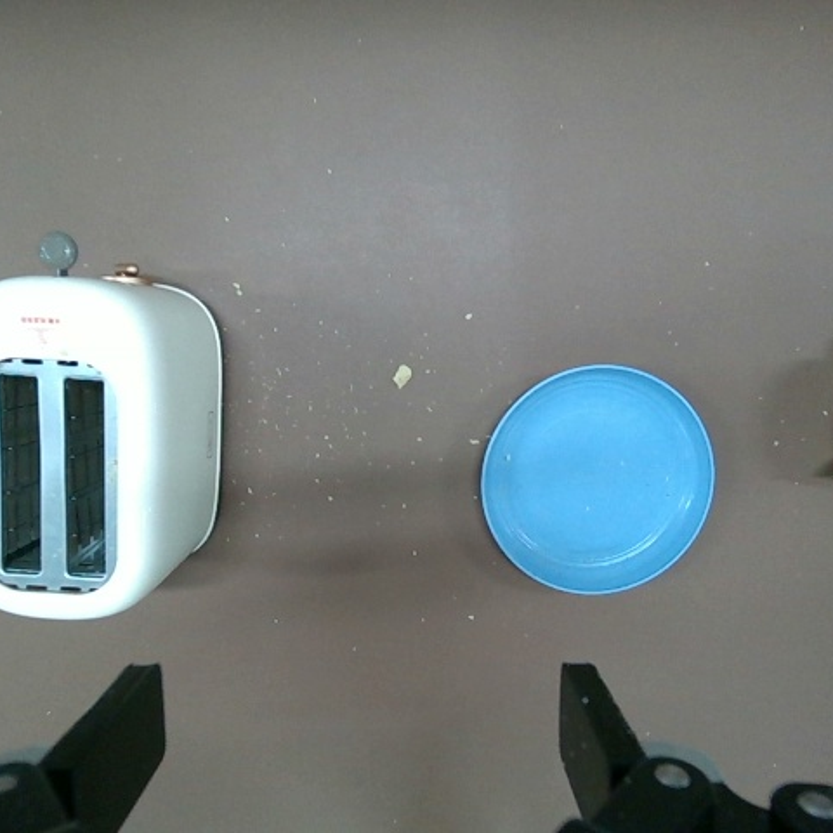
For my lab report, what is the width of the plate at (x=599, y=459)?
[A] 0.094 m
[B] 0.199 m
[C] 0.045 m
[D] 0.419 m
[B]
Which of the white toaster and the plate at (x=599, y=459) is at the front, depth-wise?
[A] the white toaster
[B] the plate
[A]
